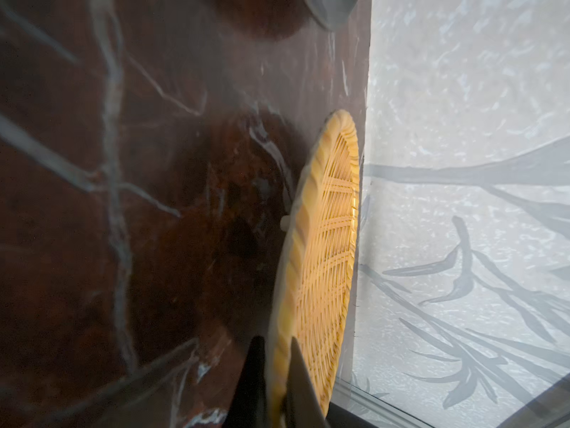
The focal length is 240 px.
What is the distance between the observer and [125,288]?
0.062 meters

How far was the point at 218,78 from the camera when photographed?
0.254 ft

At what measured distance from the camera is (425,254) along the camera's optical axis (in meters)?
0.407

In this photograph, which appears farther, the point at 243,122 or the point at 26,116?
the point at 243,122

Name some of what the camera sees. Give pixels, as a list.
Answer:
- orange woven-look round plate (322, 259)

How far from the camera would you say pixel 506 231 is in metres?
0.329

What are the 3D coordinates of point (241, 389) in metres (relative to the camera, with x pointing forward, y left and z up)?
(0.068, 0.012, -0.046)

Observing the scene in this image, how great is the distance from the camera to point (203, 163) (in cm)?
7.8

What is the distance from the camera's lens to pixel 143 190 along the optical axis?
6.2 cm

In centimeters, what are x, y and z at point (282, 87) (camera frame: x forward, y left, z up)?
(11.2, 0.1, 5.5)

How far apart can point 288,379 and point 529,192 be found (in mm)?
369

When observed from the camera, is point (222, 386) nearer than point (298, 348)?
No

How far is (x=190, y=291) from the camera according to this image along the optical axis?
8.3 centimetres

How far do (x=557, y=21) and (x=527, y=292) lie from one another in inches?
12.98

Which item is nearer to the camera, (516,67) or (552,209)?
(516,67)

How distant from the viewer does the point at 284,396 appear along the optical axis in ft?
0.216

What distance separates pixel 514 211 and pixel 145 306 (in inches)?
16.12

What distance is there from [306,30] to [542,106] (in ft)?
0.891
